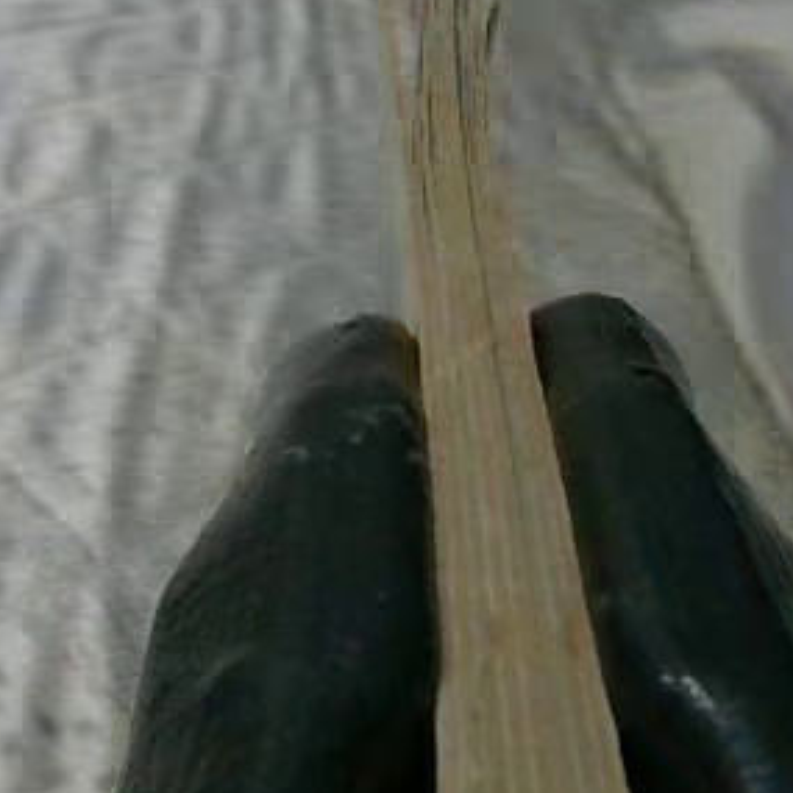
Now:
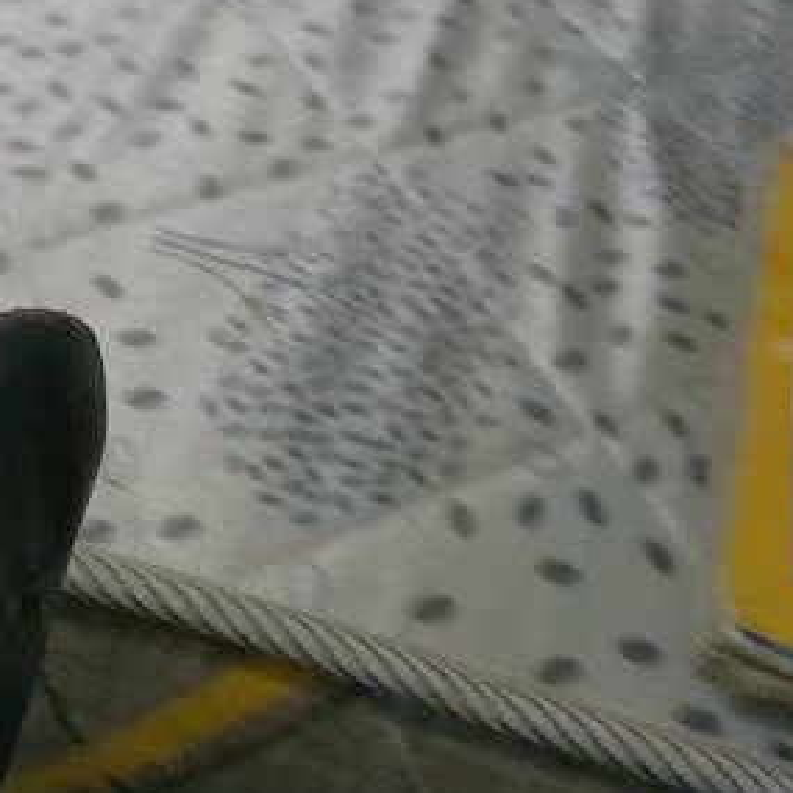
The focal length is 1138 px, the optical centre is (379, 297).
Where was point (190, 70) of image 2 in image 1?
out of view
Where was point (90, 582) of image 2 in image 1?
out of view
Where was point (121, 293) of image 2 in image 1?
out of view
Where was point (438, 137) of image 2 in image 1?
out of view
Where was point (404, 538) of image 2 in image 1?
out of view
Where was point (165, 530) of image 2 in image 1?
out of view
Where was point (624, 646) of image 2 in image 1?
out of view
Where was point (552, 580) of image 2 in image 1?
out of view
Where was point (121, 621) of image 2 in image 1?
out of view
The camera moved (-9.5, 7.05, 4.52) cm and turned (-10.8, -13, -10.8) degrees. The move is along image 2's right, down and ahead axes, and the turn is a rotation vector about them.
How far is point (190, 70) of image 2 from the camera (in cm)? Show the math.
In image 1: out of view, so can't triangulate
Depth ≈ 33.4 cm
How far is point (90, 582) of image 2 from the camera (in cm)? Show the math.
In image 1: out of view, so can't triangulate
Depth ≈ 22.7 cm
